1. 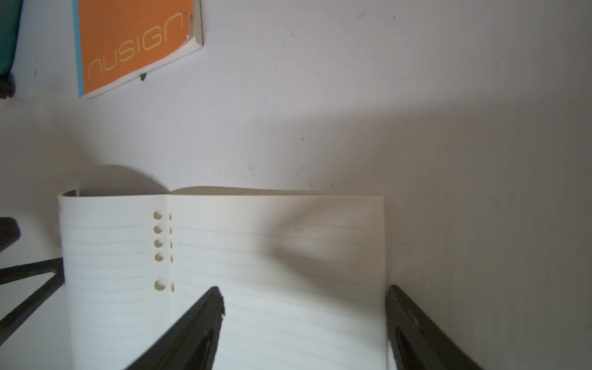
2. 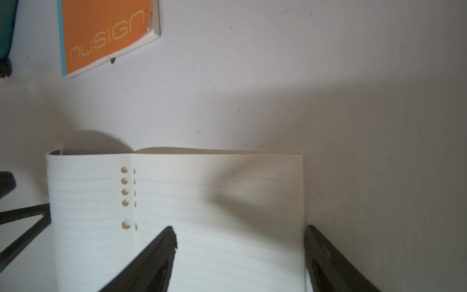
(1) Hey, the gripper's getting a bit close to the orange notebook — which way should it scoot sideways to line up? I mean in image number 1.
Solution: left
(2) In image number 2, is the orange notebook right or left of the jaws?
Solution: left
